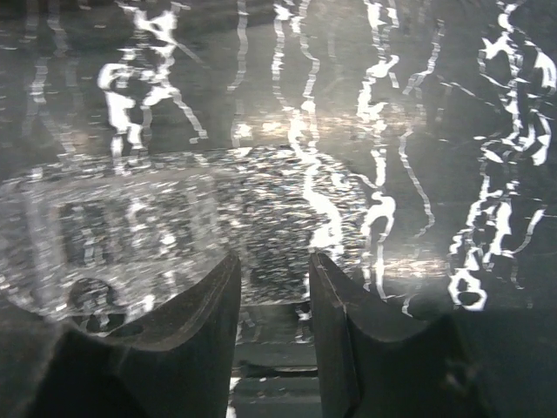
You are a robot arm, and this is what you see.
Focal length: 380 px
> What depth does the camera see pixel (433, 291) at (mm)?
278 mm
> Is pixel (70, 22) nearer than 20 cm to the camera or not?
Nope
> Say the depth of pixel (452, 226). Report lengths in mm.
274 mm
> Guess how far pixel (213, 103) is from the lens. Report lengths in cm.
27.9 cm
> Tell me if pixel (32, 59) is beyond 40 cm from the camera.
Nope
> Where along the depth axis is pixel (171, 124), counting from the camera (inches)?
11.1 in
